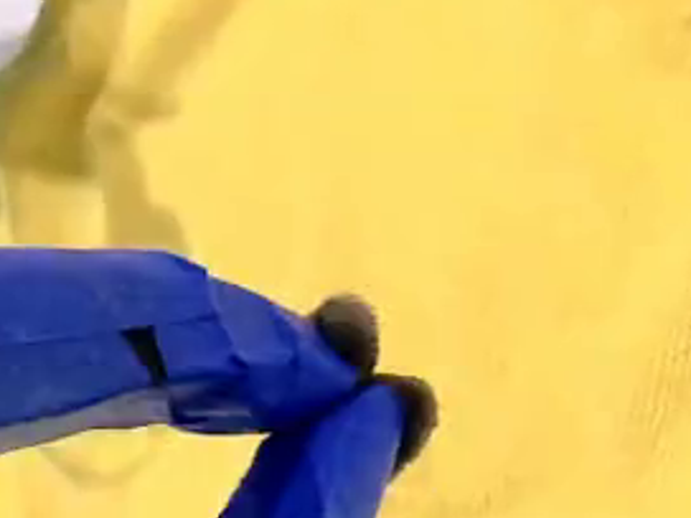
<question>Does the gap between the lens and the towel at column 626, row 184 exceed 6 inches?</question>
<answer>Yes</answer>
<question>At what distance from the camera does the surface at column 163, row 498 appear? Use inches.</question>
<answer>14.0 inches</answer>
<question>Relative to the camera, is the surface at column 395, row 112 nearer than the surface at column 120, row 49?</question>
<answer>Yes</answer>
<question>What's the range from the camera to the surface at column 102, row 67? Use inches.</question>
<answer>15.4 inches</answer>
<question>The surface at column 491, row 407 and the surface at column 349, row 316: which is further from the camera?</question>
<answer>The surface at column 491, row 407</answer>
